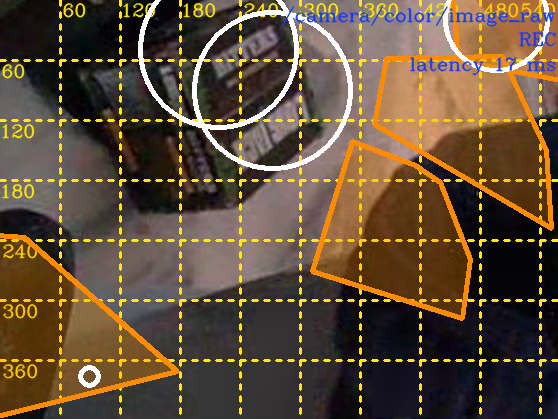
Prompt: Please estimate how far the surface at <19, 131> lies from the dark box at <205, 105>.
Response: about 21.4 cm

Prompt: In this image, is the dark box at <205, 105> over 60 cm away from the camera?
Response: yes

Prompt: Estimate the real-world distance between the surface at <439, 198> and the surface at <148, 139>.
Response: about 70.8 cm

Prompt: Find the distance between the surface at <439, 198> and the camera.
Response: about 18.6 cm

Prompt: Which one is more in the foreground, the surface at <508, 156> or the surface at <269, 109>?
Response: the surface at <508, 156>

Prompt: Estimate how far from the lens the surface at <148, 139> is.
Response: about 86.2 cm

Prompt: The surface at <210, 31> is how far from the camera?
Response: about 84.6 cm

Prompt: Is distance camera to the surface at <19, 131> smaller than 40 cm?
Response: no

